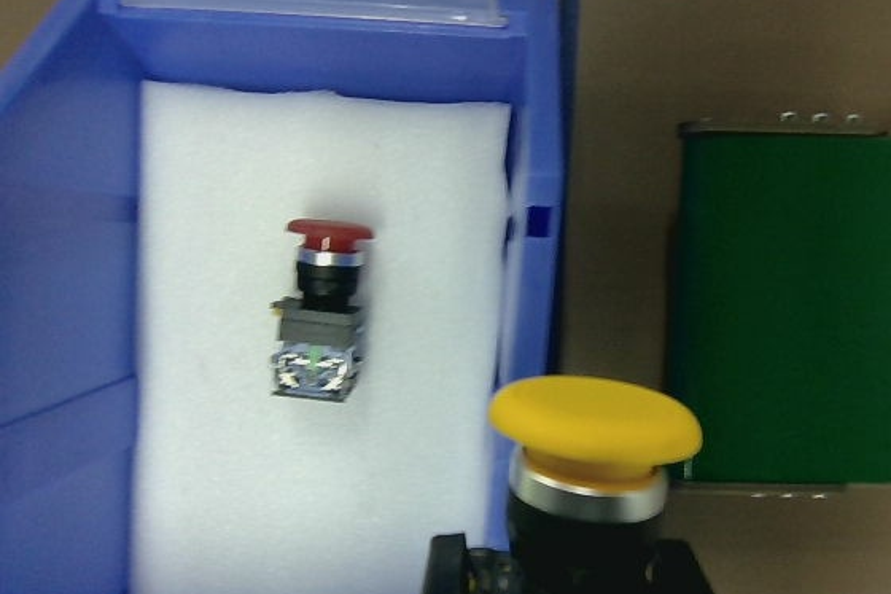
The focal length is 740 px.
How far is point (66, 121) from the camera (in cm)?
28.9
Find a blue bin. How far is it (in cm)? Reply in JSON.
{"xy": [69, 88], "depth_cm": 29.0}
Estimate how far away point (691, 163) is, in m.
0.32
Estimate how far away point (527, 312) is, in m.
0.25
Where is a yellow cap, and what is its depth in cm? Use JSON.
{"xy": [599, 430], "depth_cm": 13.1}
